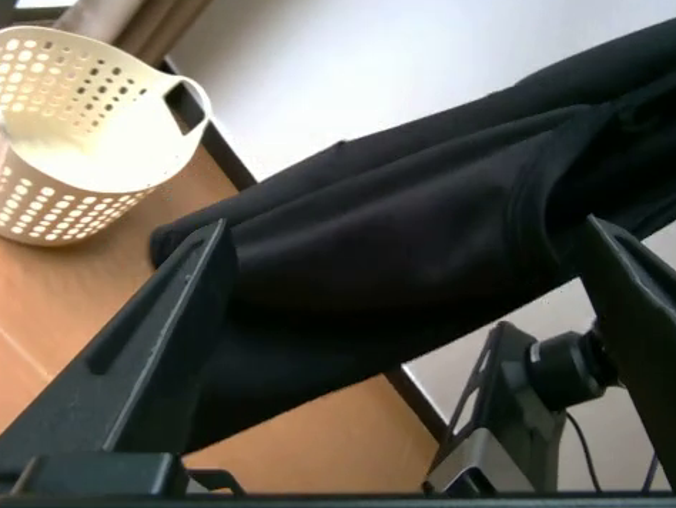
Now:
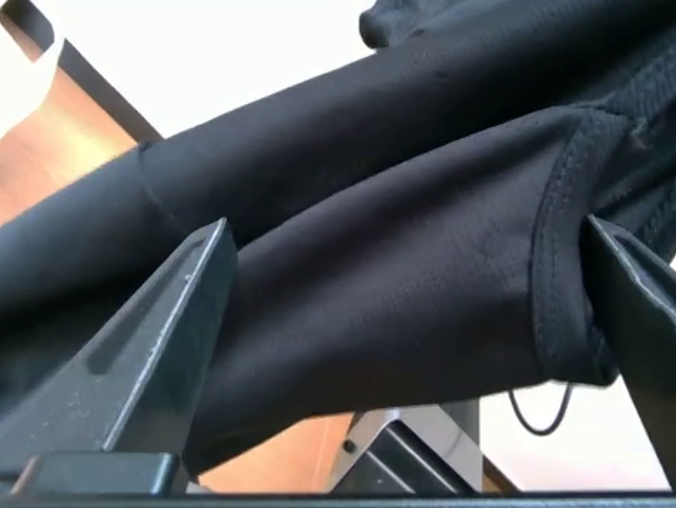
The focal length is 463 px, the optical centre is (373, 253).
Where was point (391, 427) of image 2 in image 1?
[466, 477]
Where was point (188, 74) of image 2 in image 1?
[301, 150]
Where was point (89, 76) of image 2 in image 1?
[220, 148]
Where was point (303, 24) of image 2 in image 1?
[405, 112]
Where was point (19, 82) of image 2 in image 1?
[171, 150]
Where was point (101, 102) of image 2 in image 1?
[226, 169]
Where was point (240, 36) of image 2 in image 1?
[349, 120]
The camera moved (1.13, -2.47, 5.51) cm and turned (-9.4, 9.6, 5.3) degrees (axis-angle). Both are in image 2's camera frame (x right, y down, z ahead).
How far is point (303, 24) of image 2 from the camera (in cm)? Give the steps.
Match in image 1: (405, 112)
Lens distortion: small
Without the rotation = (405, 112) rotated by (9.4, -9.6, -5.3) degrees = (309, 24)
Disparity in x = 309 - 303 = 6 px, too small to triangulate
Estimated depth ≈ 116.2 cm
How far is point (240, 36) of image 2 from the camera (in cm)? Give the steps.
Match in image 1: (349, 120)
Lens distortion: small
Without the rotation = (349, 120) rotated by (9.4, -9.6, -5.3) degrees = (248, 35)
Disparity in x = 248 - 240 = 8 px, too small to triangulate
Estimated depth ≈ 117.9 cm
